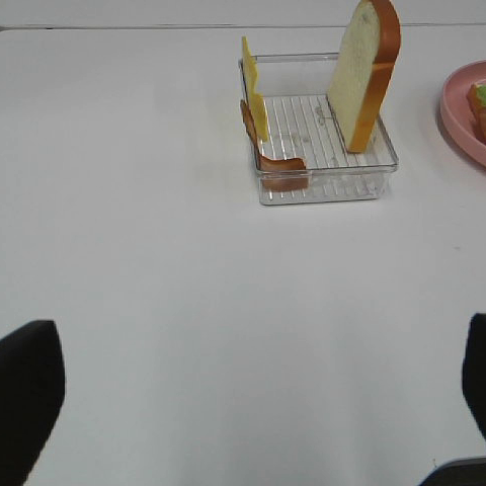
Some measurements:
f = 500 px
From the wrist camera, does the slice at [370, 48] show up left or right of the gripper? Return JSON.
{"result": "right"}
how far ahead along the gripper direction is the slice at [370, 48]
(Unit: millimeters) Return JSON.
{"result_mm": 391}
